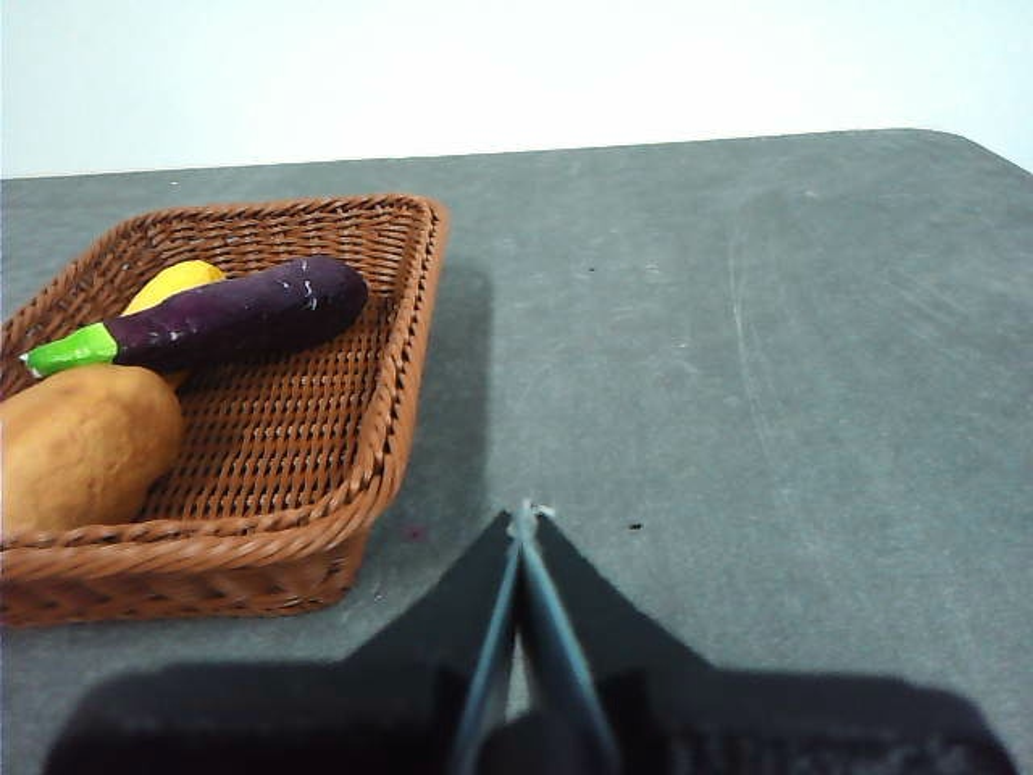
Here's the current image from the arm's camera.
width of the eggplant more than 0.01 m? yes
On the image's horizontal axis, does the eggplant fall left or right of the potato? right
Look at the basket @ (252, 528): is the potato to its left or its right in the photo? left
Can you tell whether the basket @ (252, 528) is farther from the camera or closer to it than the eggplant? closer
